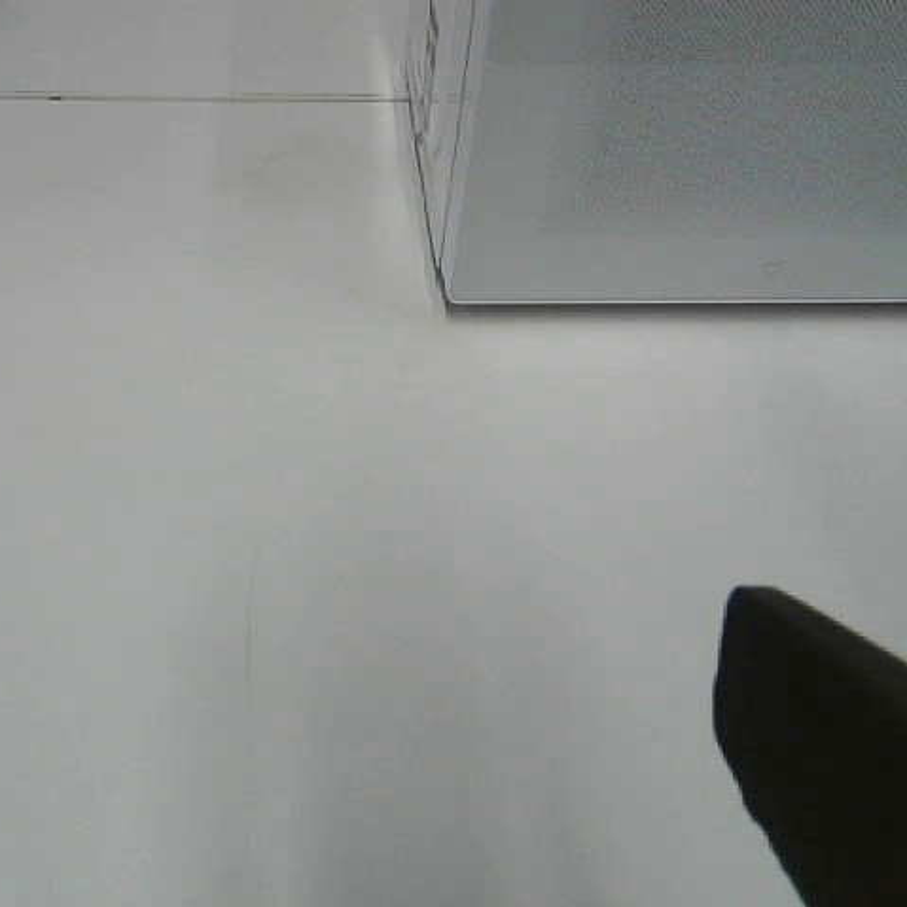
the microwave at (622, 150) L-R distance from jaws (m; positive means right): 0.148
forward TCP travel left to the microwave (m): 0.372
